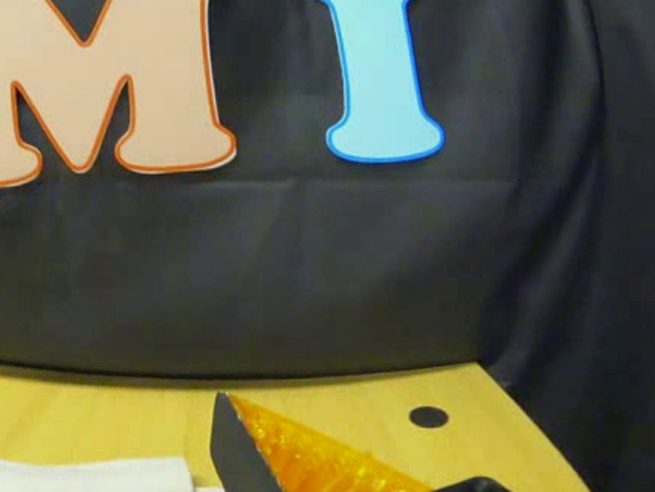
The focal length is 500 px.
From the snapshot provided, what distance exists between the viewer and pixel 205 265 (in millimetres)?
614

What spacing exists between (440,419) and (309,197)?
14.92 inches

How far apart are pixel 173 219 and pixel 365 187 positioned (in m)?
0.252

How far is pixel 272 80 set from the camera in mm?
578

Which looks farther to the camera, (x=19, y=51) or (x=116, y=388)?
(x=116, y=388)

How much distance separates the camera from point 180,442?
53.6 centimetres

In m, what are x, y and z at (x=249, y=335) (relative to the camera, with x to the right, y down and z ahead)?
(-0.102, 0.139, 0.664)

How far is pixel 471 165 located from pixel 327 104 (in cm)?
22.8

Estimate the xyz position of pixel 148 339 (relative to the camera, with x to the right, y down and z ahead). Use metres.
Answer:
(-0.240, 0.152, 0.639)

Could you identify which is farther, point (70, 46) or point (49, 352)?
point (49, 352)

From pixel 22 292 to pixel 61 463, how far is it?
282 mm

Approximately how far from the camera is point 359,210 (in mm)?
640

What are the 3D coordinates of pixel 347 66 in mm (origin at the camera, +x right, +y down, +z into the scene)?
(41, -251, 597)

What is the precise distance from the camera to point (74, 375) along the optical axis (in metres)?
0.635

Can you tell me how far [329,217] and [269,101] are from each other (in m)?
0.180

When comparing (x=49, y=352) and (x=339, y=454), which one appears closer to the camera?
(x=339, y=454)

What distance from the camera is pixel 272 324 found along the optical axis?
0.663 meters

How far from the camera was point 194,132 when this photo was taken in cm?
56.6

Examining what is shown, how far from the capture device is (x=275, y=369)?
2.298 feet

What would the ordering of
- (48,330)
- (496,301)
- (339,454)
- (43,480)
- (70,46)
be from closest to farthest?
1. (339,454)
2. (43,480)
3. (70,46)
4. (48,330)
5. (496,301)

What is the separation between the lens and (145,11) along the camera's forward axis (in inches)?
20.07

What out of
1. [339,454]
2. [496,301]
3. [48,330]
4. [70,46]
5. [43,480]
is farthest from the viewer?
[496,301]

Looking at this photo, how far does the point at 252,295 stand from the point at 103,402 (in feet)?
0.857
